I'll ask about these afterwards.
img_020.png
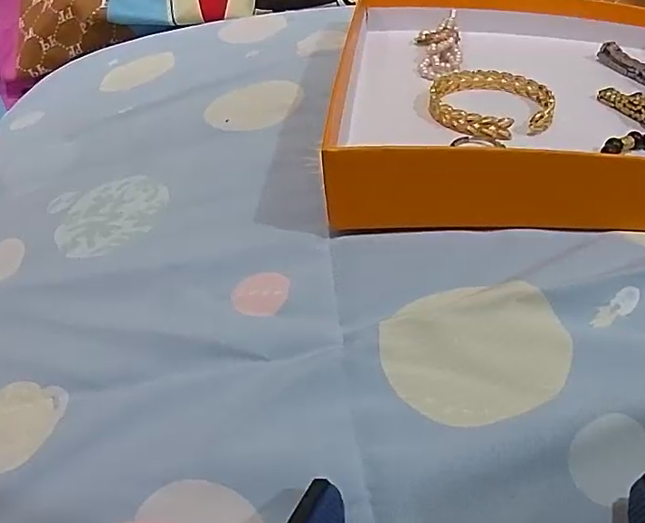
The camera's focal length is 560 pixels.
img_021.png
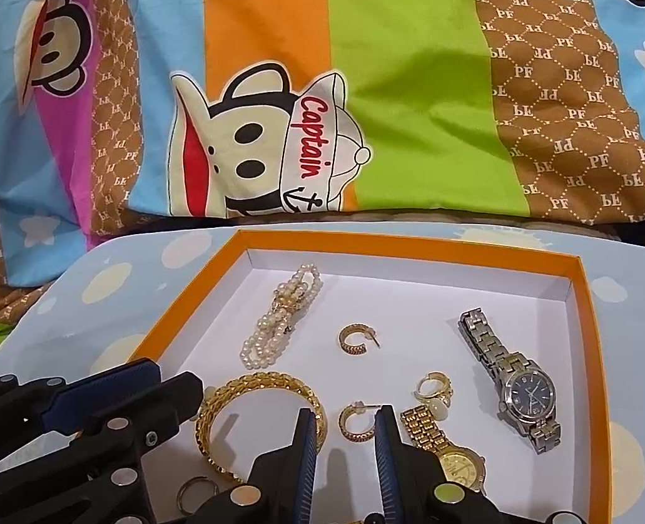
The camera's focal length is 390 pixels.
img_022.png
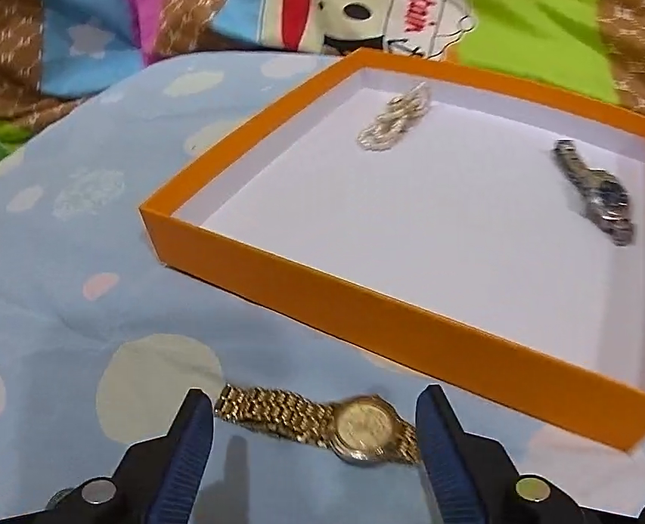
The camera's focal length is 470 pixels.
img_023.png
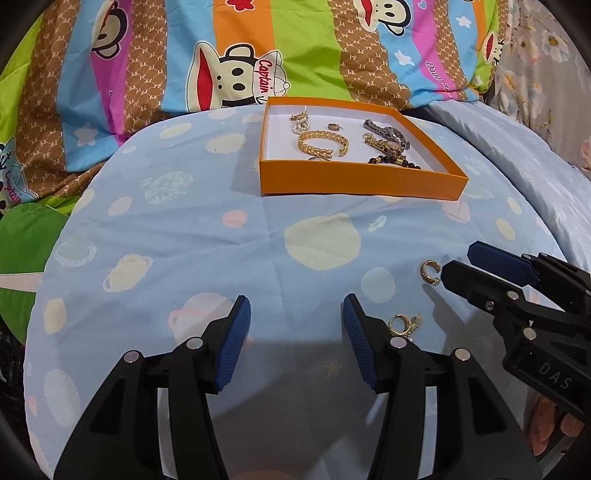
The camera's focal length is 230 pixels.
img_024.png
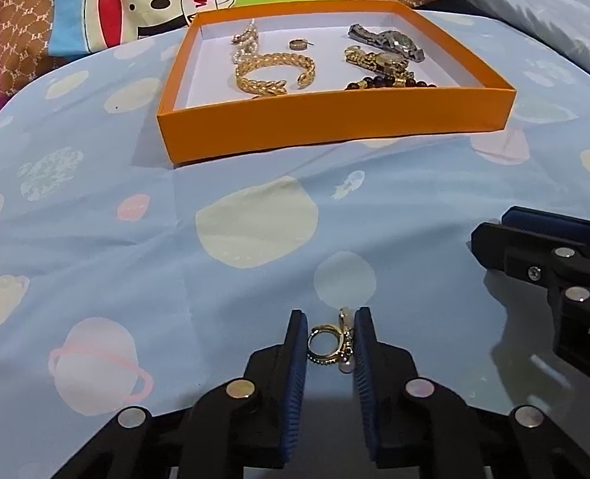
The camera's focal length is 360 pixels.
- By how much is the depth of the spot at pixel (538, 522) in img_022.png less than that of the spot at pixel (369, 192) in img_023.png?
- 126 mm
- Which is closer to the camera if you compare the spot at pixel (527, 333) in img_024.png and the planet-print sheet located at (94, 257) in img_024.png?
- the spot at pixel (527, 333) in img_024.png
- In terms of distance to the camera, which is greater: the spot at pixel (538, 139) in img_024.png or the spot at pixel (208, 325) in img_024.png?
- the spot at pixel (538, 139) in img_024.png
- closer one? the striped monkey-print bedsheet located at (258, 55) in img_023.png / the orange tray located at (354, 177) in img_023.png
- the orange tray
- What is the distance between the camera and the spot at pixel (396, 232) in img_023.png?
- 167 mm
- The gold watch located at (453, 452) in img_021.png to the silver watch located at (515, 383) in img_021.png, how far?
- 40 mm
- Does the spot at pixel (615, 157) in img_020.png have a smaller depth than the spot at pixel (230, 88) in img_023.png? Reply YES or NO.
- YES
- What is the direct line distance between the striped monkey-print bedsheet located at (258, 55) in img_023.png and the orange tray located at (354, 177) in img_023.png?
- 409 mm
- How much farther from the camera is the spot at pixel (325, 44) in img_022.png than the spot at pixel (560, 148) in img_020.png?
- 214 mm
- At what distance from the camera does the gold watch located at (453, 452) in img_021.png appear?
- 124 mm
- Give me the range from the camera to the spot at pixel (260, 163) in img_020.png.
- 232 mm
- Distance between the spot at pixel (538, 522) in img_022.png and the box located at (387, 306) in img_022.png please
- 84 mm
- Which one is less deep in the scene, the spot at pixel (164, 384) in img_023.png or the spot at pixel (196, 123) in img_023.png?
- the spot at pixel (164, 384) in img_023.png
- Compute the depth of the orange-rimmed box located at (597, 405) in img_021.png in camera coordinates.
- 112 mm
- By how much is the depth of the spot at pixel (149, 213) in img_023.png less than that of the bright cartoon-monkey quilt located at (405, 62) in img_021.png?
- 153 mm
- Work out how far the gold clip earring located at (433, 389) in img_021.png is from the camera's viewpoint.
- 162 mm
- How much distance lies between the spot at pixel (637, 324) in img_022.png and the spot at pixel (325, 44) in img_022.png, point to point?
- 389 mm
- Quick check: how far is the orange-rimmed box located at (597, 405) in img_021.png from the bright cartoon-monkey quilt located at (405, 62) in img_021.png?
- 322 mm
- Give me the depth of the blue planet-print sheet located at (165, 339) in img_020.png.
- 168 mm
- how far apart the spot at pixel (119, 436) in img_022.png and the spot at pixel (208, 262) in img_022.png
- 76 mm
